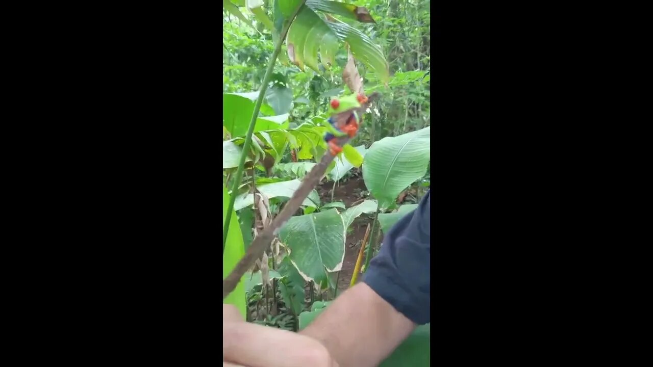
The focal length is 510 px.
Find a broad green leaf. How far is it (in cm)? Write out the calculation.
Location: (232, 255)
Edge pixels: (223, 185), (243, 318)
Apparent size = √((243 - 223)² + (318 - 185)²) = 134 px
Actual size ≈ 25.0 cm
Distance from the camera = focal length · actual size / apparent size = 510 · 25.0 / 134 = 95.1 cm
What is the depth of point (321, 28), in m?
0.96
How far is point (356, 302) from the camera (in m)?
0.94
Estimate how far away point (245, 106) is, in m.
0.93
